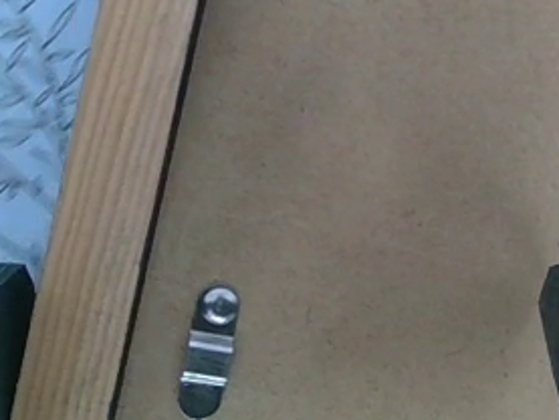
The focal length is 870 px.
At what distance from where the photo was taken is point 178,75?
140mm

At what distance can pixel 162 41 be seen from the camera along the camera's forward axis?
13.9 centimetres

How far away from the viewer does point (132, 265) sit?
141mm

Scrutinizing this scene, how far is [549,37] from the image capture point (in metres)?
0.16

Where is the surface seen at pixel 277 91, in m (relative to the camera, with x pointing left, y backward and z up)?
(0.000, -0.153, 0.021)

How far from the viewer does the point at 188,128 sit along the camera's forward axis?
15.1cm

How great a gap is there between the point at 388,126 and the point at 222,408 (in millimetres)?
59

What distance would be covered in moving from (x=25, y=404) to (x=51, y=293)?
0.060 ft

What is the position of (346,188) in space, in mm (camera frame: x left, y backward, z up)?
(-12, -157, 4)

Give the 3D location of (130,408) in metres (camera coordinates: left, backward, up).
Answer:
(0.026, -0.155, -0.035)

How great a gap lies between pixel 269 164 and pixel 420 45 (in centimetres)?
3.5

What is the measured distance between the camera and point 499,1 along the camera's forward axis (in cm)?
15.5

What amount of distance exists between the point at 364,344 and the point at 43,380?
5.7 cm

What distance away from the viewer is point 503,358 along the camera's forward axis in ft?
0.54

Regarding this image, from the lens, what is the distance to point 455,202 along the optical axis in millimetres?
159

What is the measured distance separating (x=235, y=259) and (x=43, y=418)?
41 millimetres

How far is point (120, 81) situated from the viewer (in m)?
0.14

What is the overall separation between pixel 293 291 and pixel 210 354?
18 mm
